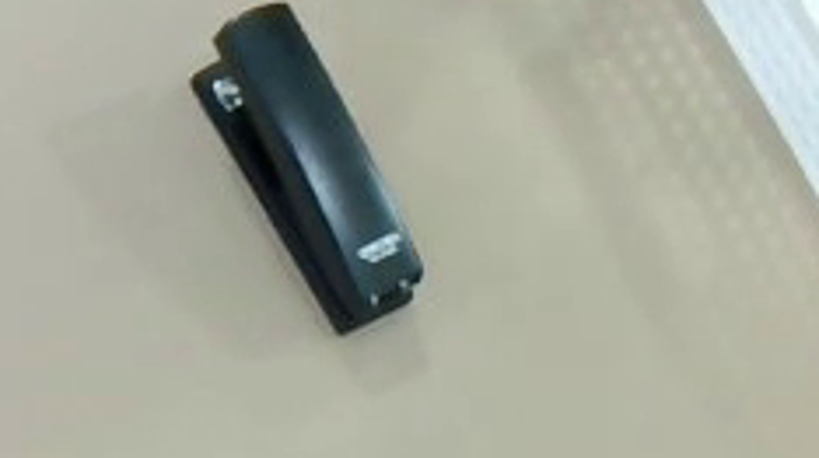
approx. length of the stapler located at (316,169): 0.119 m.
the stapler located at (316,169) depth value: 0.435 m.
